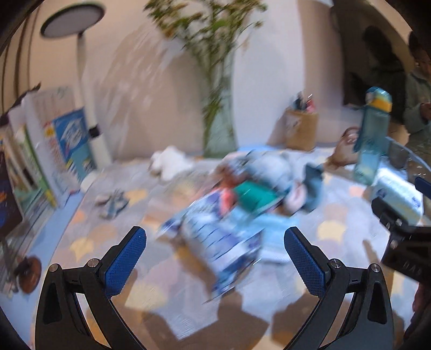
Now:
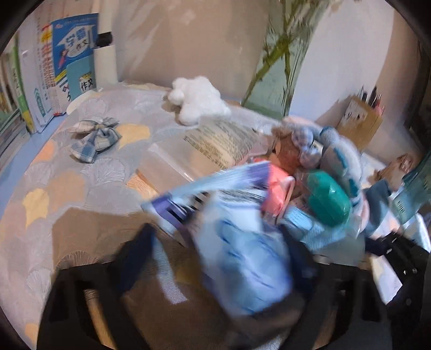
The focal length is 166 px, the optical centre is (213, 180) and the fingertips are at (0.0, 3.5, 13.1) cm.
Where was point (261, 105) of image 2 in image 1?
[216, 151]
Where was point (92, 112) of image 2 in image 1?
[103, 187]
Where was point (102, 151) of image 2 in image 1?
[120, 210]
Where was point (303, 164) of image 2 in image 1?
[236, 182]
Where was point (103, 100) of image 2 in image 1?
[108, 178]
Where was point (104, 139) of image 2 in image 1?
[119, 202]
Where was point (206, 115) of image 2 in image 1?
[178, 173]
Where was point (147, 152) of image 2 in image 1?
[148, 204]
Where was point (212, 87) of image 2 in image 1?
[178, 152]
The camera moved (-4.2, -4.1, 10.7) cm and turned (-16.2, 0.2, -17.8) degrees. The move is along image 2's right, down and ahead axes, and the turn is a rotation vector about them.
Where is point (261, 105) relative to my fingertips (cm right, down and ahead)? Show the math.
Match in image 1: (216, 151)
Lens distortion: too large to triangulate
Estimated depth ≈ 26.8 cm
Right of the camera ≈ 8.5 cm
Down from the camera ≈ -13.4 cm
From the fingertips = (right, down, depth) − fingertips = (8.5, -13.4, 26.8) − (0.0, 3.5, 13.1) = (8.5, -16.9, 13.7) cm
Would the fingertips close on that exact spot? no
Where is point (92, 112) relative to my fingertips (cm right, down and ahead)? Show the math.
Match in image 1: (103, 187)
Lens distortion: too large to triangulate
Estimated depth ≈ 18.3 cm
Right of the camera ≈ -18.2 cm
Down from the camera ≈ -10.2 cm
From the fingertips = (right, down, depth) − fingertips = (-18.2, -10.2, 18.3) − (0.0, 3.5, 13.1) = (-18.2, -13.7, 5.2) cm
Would the fingertips close on that exact spot? no
